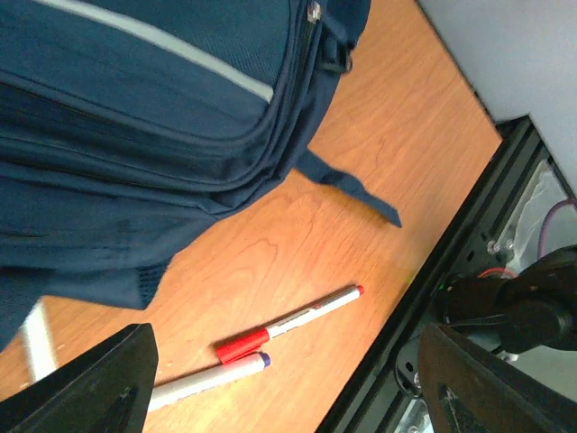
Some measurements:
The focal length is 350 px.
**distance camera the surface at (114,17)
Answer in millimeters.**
191 mm

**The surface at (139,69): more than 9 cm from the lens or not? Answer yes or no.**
yes

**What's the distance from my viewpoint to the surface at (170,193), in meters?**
0.199 m

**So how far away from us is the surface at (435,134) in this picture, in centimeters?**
40.9 cm

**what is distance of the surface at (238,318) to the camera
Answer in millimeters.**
271 mm

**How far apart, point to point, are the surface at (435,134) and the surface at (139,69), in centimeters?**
33.3 cm

